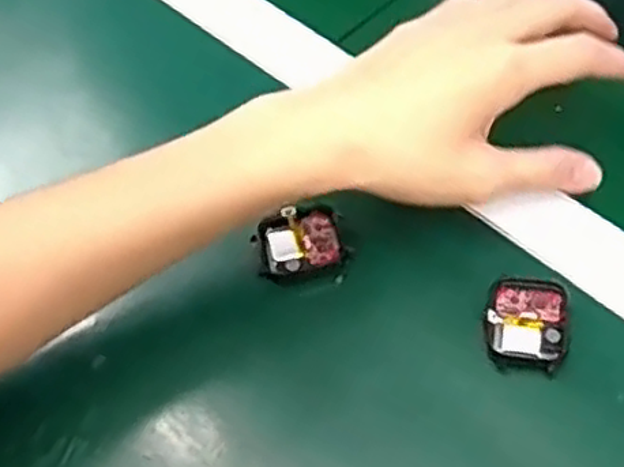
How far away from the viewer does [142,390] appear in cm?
43.7

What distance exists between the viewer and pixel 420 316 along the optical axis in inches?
19.03

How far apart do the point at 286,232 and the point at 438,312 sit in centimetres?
10.0

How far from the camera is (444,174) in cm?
40.0

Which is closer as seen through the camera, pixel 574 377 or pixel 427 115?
pixel 427 115

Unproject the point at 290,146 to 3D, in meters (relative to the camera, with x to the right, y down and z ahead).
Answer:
(-0.009, -0.039, 0.389)

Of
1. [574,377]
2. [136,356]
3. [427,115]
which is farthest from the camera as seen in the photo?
[574,377]

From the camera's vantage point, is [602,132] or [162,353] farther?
[602,132]

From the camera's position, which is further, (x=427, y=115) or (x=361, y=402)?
(x=361, y=402)

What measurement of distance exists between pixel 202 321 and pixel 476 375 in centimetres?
15.8

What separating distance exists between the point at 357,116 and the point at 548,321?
132 mm

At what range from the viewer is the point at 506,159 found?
407 millimetres

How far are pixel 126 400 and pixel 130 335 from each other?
0.03 meters

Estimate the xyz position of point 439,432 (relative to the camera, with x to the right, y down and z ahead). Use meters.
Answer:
(0.072, 0.113, 0.489)

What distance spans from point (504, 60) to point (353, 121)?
74 mm

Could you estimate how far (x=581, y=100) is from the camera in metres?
0.49

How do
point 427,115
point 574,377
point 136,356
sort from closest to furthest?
point 427,115 → point 136,356 → point 574,377

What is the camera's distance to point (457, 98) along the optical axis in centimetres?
38.6

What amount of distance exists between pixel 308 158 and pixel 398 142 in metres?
0.04

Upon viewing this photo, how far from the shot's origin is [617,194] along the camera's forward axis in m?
0.49

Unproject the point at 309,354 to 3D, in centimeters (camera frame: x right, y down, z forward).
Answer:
(-0.1, 6.6, 47.5)

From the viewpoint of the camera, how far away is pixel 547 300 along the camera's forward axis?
1.337 feet

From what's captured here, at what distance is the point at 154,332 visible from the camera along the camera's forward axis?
1.438 ft
